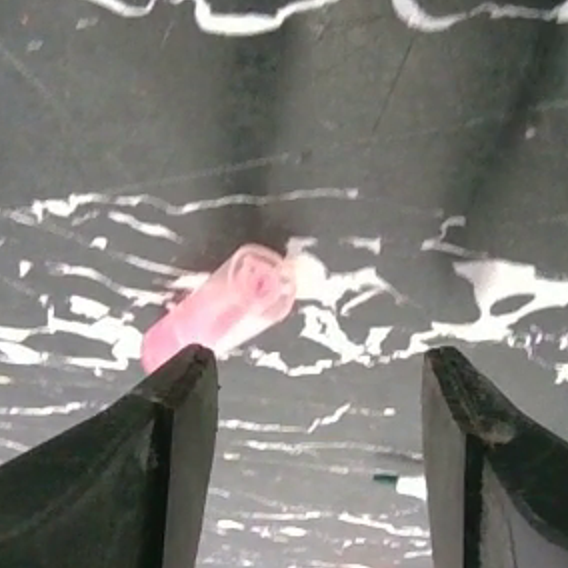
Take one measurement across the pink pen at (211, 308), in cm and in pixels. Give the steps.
True size: about 1.3 cm
Endpoints: (195, 290), (241, 342)
Apparent size = sqrt((241 - 195)^2 + (342 - 290)^2) = 69 px
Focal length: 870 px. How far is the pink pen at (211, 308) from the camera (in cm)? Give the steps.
Depth = focal length * true size / apparent size = 870 * 1.3 / 69 = 16.4 cm
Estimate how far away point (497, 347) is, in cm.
16.4
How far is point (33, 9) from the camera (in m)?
0.106
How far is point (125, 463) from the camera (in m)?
0.092
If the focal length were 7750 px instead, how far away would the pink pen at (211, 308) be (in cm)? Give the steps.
Depth = focal length * true size / apparent size = 7750 * 1.3 / 69 = 146.0 cm
